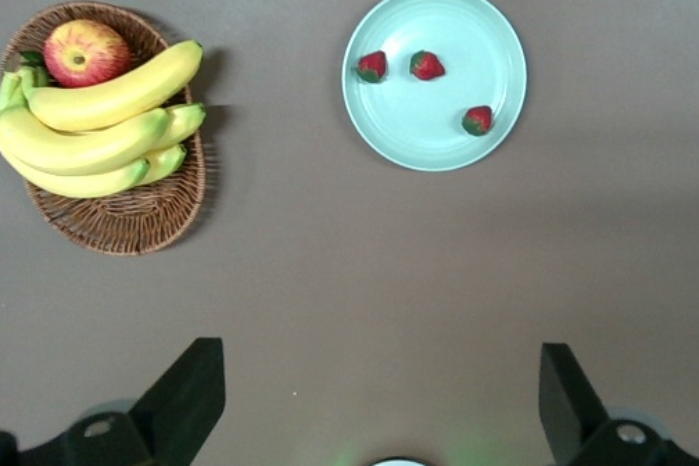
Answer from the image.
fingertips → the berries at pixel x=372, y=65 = 17.4 inches
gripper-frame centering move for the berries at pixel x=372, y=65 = left 1.5 inches; up 5.4 inches
